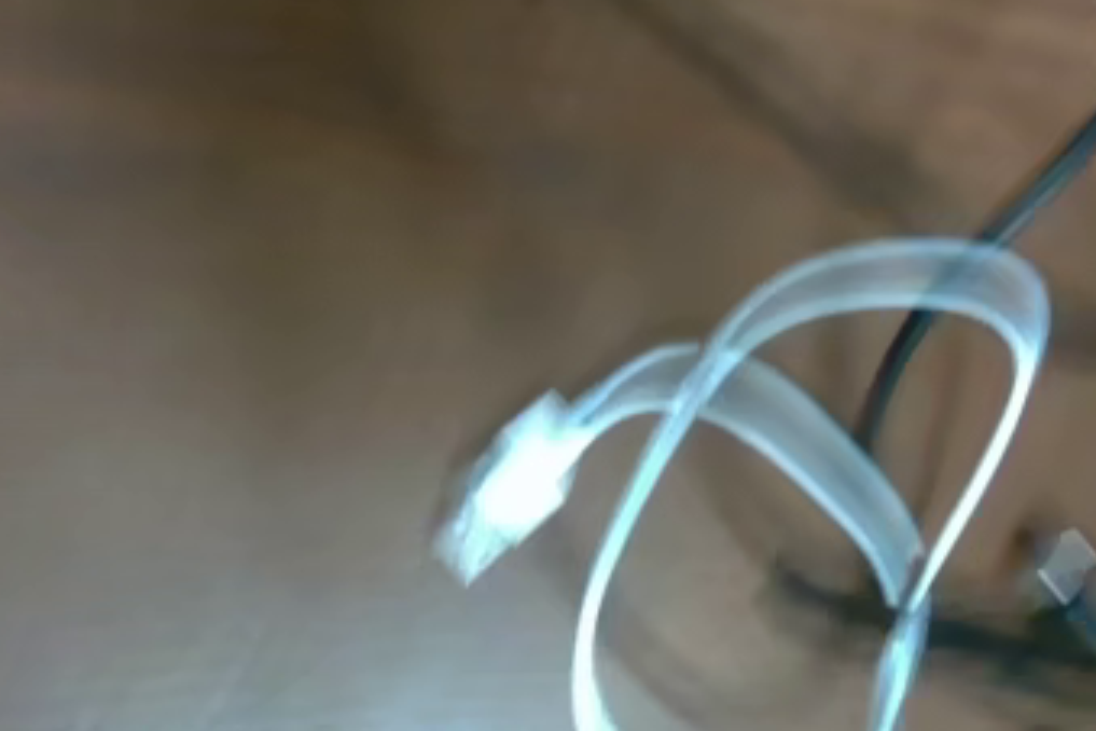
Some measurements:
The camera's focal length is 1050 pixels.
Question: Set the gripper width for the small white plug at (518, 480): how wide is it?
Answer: 1.7 cm

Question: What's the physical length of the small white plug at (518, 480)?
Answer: 3.7 cm

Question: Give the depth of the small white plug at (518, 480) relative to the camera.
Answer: 20.8 cm

